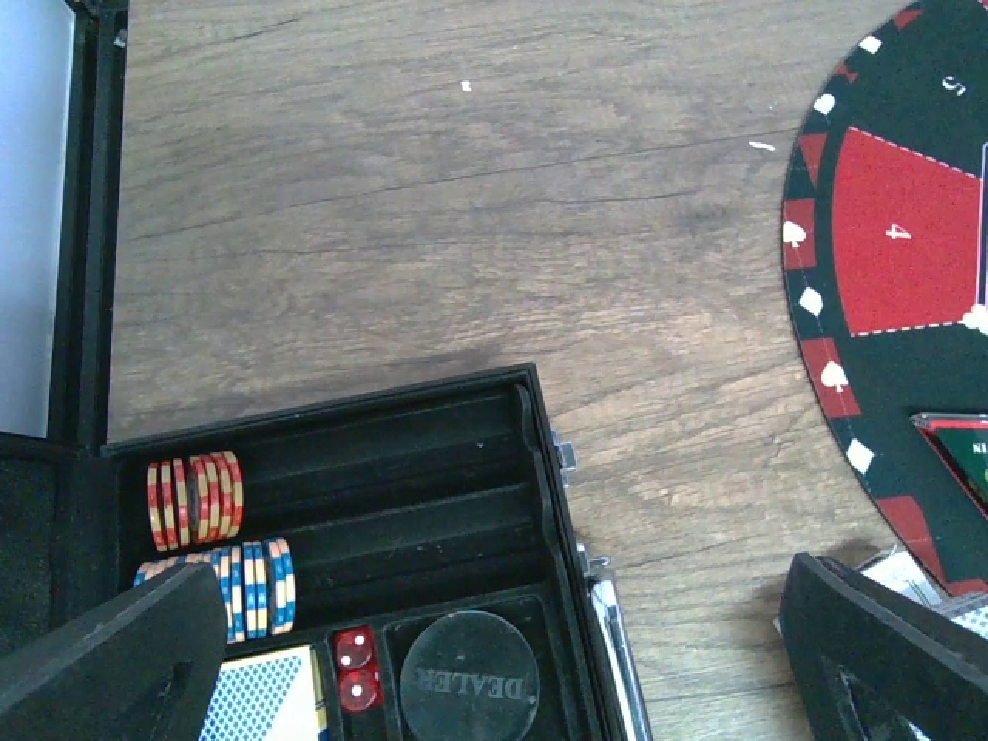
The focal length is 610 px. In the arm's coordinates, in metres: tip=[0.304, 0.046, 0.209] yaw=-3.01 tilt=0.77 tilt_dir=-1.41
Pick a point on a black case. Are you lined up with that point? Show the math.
Black case: at (417, 500)
Going straight down, the gripper lands at: (518, 589)
Gap right in the picture ~ -0.047 m
Gap up in the picture ~ 0.041 m
Picture right, in the arm's axes = (cos(yaw), sin(yaw)) = (cos(-3.01), sin(-3.01)) = (-0.991, -0.131)
Picture up, in the arm's axes = (-sin(yaw), cos(yaw)) = (0.131, -0.991)
Move = gap right * picture right + gap up * picture up = -0.047 * (-0.991, -0.131) + 0.041 * (0.131, -0.991) = (0.052, -0.034) m
New position = tip + move = (0.304, 0.046) + (0.052, -0.034) = (0.356, 0.012) m
Length of the move = sqrt(0.052**2 + (-0.034)**2) = 0.062 m
Lined up (within 0.02 m)? 0.062 >= 0.02, so no
